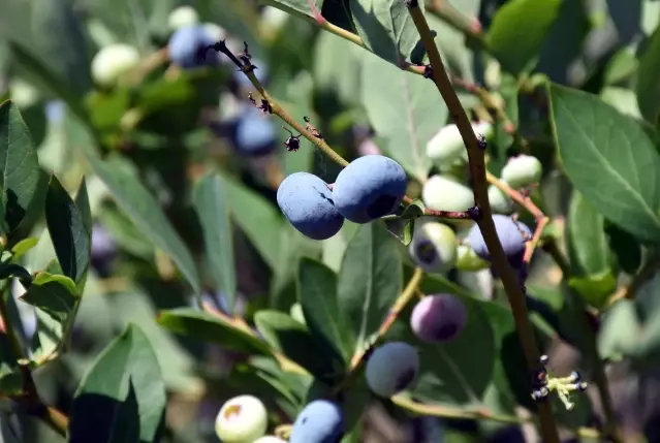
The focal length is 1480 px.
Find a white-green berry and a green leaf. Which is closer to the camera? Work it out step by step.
White-green berry: at (433, 246), depth ~ 31.2 cm
Green leaf: at (146, 215), depth ~ 35.6 cm
Depths: 31.2 < 35.6
Closer: white-green berry
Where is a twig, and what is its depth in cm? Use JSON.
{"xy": [476, 415], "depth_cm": 34.3}
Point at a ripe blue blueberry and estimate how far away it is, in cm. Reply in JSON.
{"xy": [370, 188], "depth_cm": 25.7}
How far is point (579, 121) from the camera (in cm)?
32.0
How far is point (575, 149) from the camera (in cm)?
32.1
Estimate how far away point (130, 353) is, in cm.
32.9
